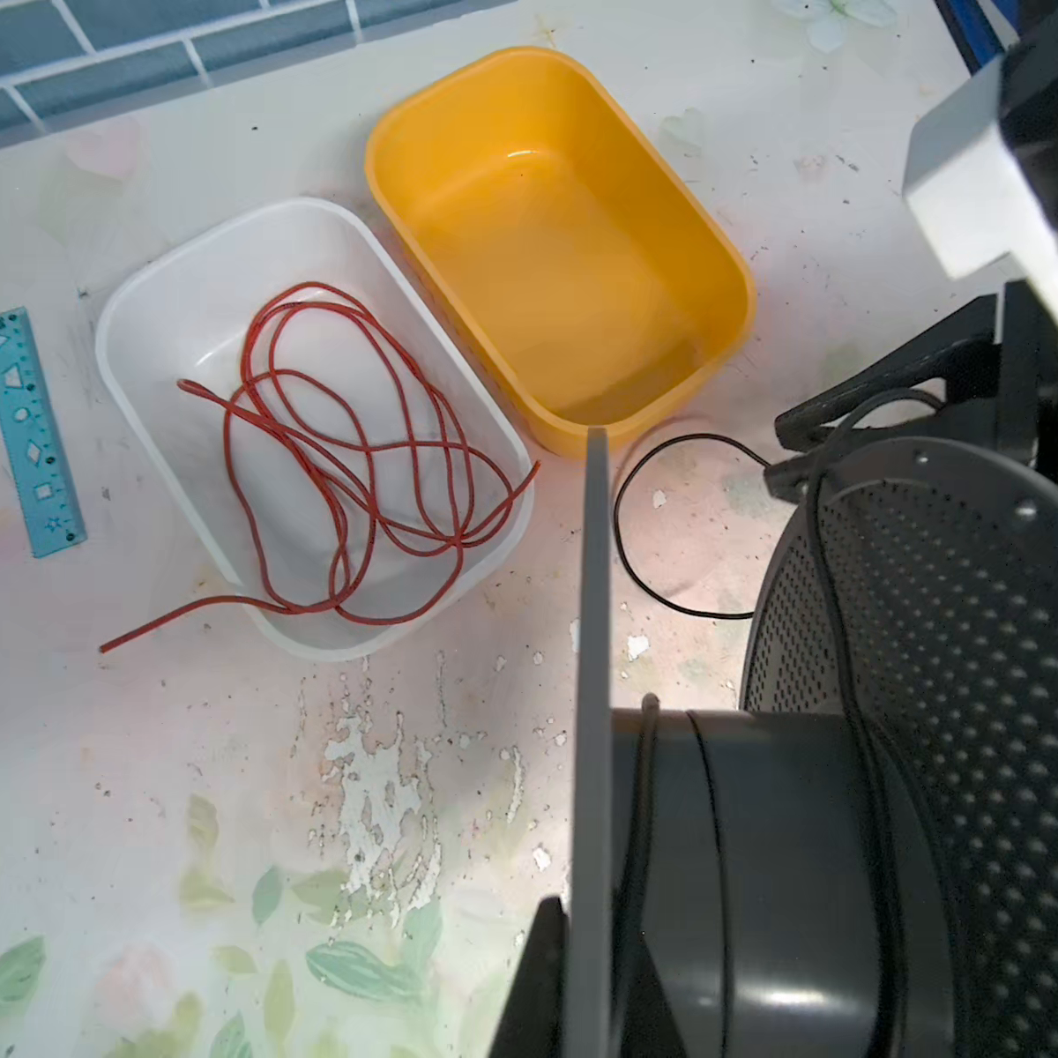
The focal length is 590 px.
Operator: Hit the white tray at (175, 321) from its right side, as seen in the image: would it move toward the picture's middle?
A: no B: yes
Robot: A
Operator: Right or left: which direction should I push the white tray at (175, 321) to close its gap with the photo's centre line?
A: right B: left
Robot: A
